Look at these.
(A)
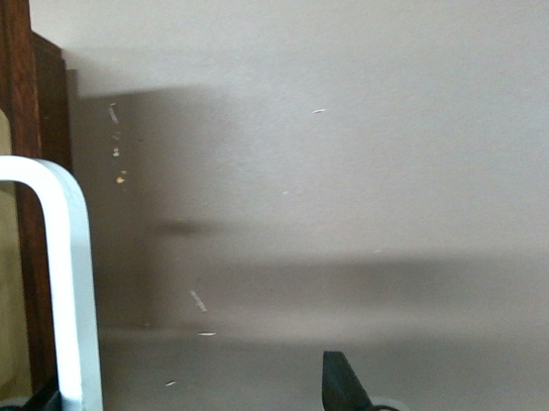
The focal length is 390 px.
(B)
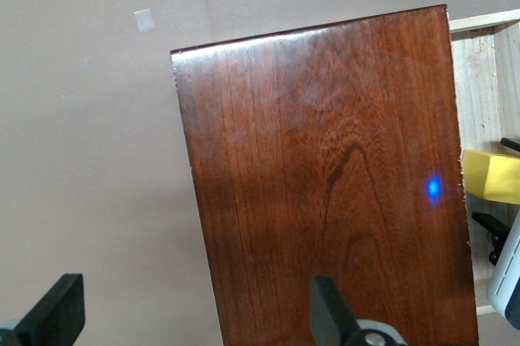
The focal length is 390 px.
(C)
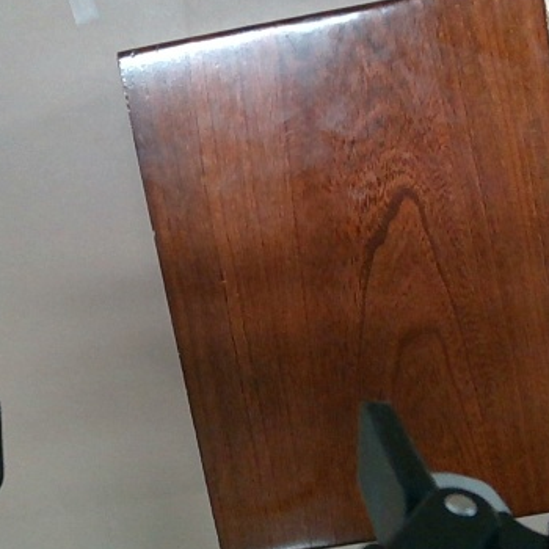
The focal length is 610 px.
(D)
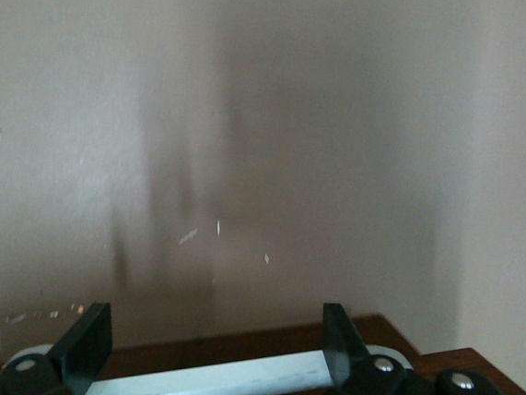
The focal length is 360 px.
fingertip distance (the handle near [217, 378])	2.7 cm
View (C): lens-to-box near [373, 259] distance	37.5 cm
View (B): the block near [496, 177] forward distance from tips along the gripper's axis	23.9 cm
